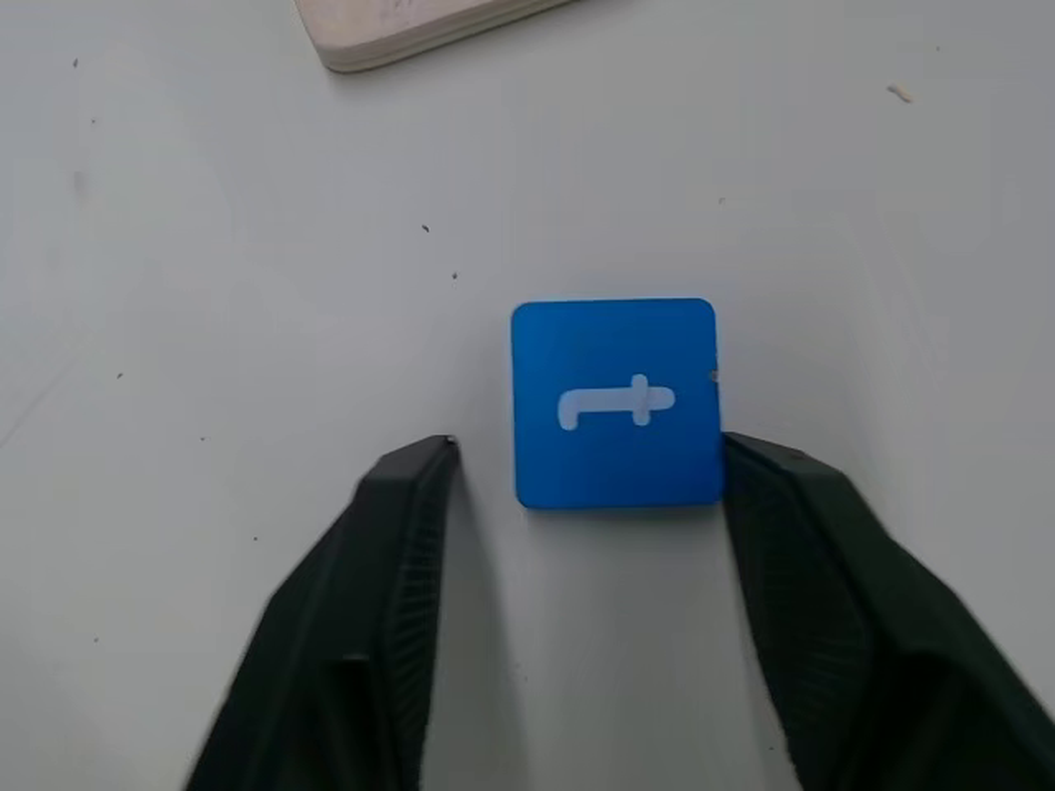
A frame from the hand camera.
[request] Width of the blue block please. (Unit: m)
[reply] Around 0.030 metres.
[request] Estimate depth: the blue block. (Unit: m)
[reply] Around 0.095 metres.
